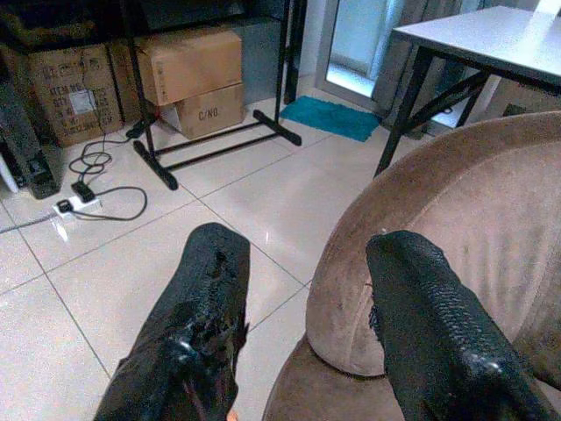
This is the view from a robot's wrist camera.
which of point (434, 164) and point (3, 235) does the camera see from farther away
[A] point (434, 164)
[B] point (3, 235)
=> B
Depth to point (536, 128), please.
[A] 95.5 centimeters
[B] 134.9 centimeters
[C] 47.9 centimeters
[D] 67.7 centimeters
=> C
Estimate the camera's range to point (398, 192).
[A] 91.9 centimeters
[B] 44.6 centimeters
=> B
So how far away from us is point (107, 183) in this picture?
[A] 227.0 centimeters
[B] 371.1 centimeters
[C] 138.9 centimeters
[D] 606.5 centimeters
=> C
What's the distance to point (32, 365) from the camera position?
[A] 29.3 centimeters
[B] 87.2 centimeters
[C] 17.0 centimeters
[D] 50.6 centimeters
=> B
